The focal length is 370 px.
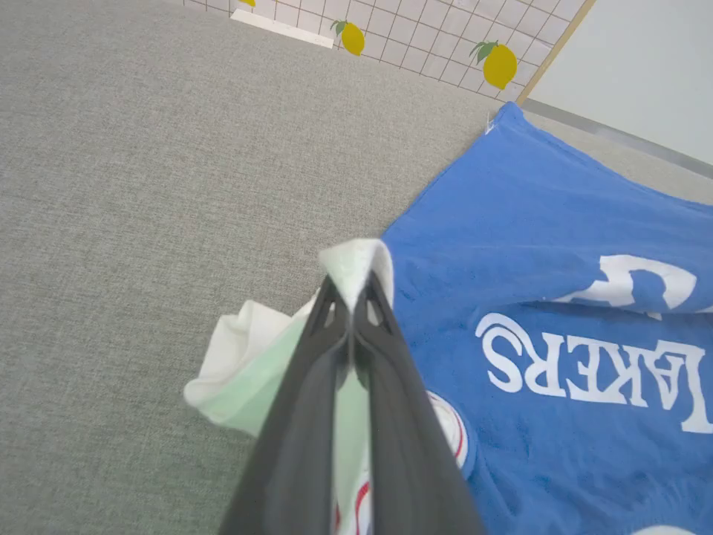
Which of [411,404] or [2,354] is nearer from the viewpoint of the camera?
[411,404]

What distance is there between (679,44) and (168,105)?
1.269 metres

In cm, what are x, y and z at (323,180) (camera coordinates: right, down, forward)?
(-2.1, -5.6, 22.9)

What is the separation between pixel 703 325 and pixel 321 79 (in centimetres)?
33.6

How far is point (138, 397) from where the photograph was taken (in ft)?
0.468

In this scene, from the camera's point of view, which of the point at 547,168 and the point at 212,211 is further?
the point at 547,168

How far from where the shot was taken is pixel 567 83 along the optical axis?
1018 mm

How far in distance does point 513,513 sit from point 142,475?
0.482 ft

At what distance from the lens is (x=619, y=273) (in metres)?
0.199

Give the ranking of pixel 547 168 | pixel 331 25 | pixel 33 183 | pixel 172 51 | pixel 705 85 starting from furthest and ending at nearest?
pixel 705 85 > pixel 331 25 > pixel 547 168 > pixel 172 51 > pixel 33 183

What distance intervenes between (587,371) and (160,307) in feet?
0.729

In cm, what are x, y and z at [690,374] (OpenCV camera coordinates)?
(20.3, 6.6, 22.4)

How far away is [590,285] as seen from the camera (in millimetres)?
197

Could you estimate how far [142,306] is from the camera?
158mm

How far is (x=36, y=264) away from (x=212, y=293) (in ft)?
0.261

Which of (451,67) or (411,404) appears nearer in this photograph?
(411,404)

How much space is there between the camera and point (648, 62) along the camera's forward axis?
37.61 inches

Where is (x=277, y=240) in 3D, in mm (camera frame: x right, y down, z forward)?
(-43, -15, 195)

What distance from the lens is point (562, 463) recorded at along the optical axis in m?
0.172

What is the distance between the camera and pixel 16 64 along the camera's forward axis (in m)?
0.215

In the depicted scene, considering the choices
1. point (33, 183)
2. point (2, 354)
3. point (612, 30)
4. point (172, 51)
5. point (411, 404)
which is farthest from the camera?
point (612, 30)

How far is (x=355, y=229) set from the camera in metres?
0.216

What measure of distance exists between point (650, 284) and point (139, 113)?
0.314 meters
